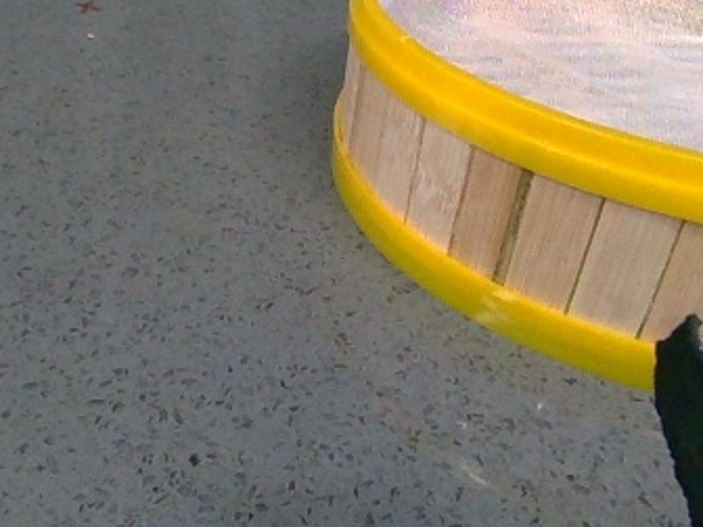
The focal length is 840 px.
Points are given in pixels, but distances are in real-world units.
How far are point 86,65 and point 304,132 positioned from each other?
109 mm

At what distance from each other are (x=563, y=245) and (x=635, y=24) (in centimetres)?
19.8

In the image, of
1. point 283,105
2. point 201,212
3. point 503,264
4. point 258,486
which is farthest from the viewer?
point 283,105

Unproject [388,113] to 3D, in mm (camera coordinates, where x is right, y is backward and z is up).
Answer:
(10, -250, 45)

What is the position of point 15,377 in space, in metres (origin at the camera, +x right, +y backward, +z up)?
(-0.085, -0.204, -0.029)

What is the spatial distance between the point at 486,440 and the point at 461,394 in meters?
0.015

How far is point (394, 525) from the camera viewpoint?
189 millimetres

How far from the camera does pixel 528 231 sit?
227 mm

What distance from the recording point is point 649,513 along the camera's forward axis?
20.3cm

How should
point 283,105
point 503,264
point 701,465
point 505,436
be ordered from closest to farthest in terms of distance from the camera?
point 701,465 < point 505,436 < point 503,264 < point 283,105

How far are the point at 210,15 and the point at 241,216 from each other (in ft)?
0.612

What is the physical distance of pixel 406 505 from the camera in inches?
7.65

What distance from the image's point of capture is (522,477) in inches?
8.11

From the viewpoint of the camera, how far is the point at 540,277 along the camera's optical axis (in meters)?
0.231

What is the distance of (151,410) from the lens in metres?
0.203

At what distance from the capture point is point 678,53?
36.4 centimetres

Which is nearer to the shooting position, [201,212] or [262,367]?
[262,367]

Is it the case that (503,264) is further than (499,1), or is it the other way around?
(499,1)

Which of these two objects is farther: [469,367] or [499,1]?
[499,1]

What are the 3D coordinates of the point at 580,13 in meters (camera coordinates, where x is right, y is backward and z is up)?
(0.100, -0.378, 0.111)

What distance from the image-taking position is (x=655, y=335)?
227 mm

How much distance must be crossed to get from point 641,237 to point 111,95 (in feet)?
0.717

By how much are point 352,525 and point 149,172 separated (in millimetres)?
154
